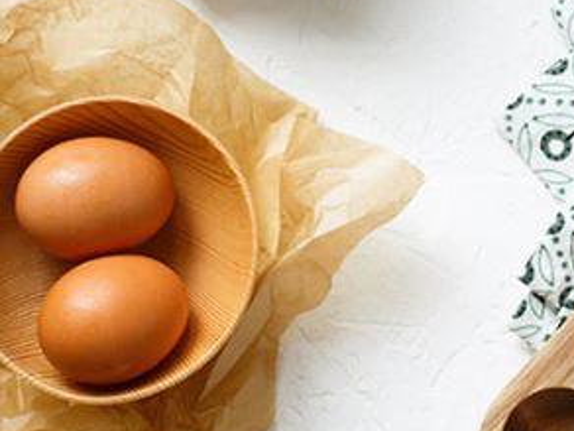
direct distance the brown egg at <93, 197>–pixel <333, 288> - 11.0 cm
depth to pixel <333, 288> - 110.0 cm
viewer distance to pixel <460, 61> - 111.2 cm
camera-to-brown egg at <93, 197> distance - 103.6 cm
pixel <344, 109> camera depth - 110.8 cm
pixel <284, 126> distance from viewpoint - 109.2 cm
